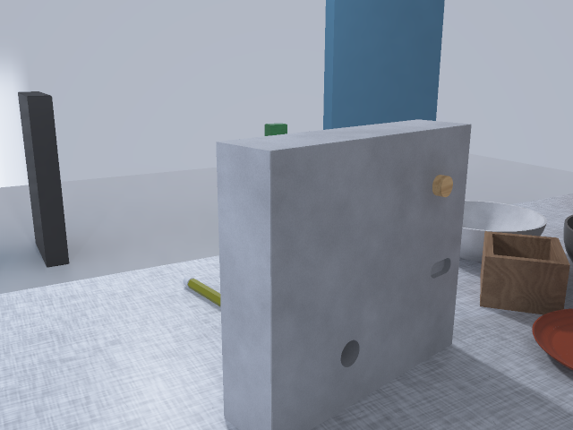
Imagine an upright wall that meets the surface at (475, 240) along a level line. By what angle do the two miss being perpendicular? 68 deg
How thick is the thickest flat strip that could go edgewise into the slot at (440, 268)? 1.2 cm
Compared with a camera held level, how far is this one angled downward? 15 deg
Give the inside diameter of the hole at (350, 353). 1.8 cm
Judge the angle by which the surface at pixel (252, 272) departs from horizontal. 90 deg
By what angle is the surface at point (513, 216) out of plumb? 21 deg
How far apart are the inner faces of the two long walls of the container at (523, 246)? 5.6 cm
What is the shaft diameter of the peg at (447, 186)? 1.5 cm
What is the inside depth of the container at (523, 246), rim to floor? 4.3 cm
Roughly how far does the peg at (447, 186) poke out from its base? 0.7 cm
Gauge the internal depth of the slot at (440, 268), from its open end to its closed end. 0.5 cm
